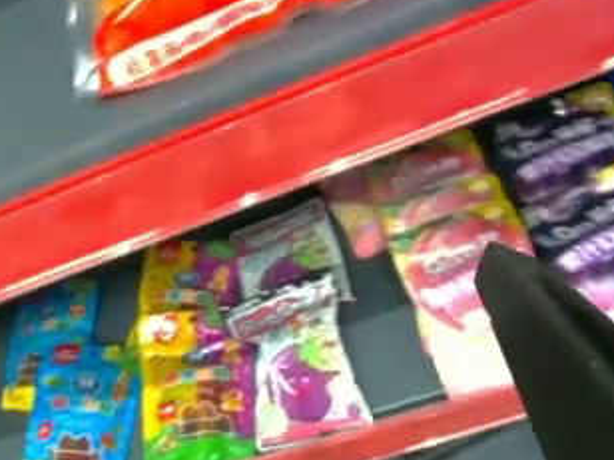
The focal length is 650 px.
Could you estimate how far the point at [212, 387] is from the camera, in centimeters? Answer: Approx. 61.6 cm.
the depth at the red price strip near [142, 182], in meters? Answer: Approx. 0.259 m.
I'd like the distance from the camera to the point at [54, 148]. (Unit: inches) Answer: Approx. 10.4 in.
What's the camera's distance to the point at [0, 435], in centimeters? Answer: Approx. 65.0 cm.
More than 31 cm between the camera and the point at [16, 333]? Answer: Yes.
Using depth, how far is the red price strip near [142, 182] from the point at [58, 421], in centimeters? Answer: Approx. 43.8 cm.
